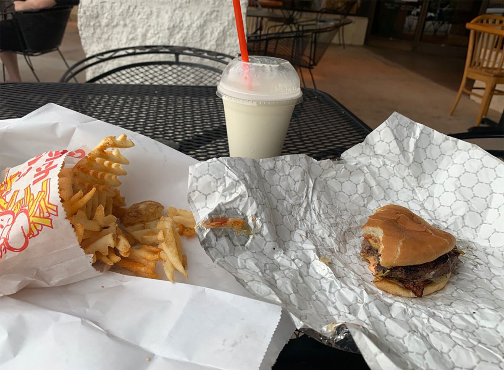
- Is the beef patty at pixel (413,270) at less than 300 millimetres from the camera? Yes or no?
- no
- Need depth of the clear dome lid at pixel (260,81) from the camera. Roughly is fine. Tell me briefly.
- I'd say 673 millimetres.
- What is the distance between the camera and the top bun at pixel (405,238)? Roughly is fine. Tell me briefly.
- Around 609 millimetres.
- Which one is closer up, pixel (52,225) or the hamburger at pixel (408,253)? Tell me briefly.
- Pixel (52,225) is in front.
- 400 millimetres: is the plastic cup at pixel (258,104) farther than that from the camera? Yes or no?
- yes
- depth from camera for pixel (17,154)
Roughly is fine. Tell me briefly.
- 633 millimetres, roughly.
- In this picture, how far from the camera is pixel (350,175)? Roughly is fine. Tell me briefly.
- It's 719 millimetres away.
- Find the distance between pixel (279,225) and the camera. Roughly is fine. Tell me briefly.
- I'd estimate 631 millimetres.
